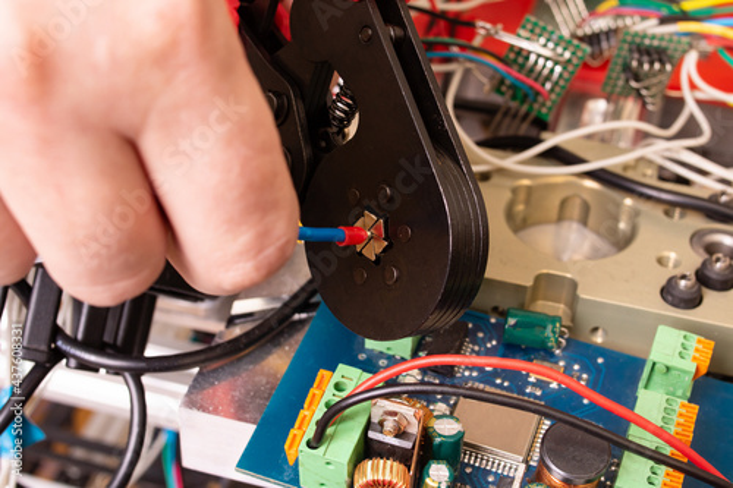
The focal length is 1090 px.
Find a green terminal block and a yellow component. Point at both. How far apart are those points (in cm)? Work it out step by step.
Green terminal block: at (336, 437), depth: about 34.7 cm
Yellow component: at (307, 415), depth: about 35.5 cm
Offset across the image: about 1.1 cm
Depth offset = 35.5 - 34.7 = 0.8 cm
Distance = sqrt(offset across the image^2 + depth offset^2) = sqrt(1.1^2 + 0.8^2) = 1.4 cm
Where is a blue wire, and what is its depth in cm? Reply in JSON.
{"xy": [485, 63], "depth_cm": 48.4}
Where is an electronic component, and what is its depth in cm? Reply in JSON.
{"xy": [538, 74], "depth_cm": 49.5}
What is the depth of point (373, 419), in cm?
35.1
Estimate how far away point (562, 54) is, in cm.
48.9
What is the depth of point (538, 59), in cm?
49.3
